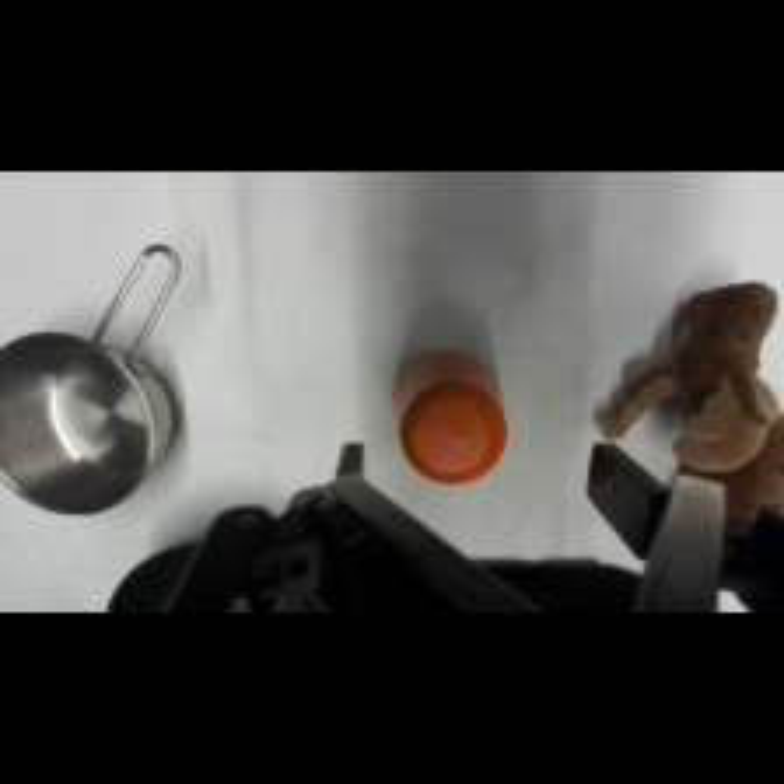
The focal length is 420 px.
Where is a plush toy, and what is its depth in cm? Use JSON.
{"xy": [733, 435], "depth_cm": 25.6}
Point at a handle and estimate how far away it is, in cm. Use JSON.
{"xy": [152, 250], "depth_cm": 28.0}
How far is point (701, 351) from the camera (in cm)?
26.7
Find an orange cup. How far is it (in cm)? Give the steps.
Pixel: (449, 411)
Edges: (400, 428), (502, 407)
Size in the image = √((502 − 400)² + (428 − 407)²) = 104 px
Physical size ≈ 6.1 cm
Distance = focal length × physical size / size in the image = 420 × 6.1 / 104 = 24.6 cm
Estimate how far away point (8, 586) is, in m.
0.381
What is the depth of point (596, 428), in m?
0.324
